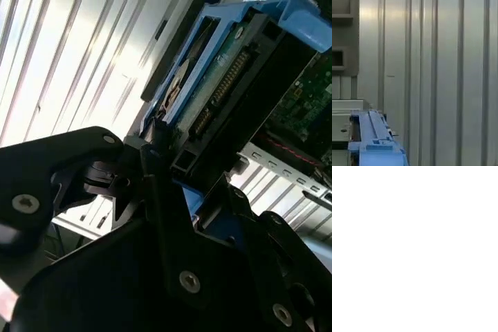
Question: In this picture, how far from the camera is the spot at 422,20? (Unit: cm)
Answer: 48.3

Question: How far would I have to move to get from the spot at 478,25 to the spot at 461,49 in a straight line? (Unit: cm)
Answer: 4.4

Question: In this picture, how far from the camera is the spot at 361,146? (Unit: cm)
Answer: 14.0

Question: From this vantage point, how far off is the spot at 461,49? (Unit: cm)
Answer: 49.8

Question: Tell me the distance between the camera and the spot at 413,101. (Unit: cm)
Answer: 48.2

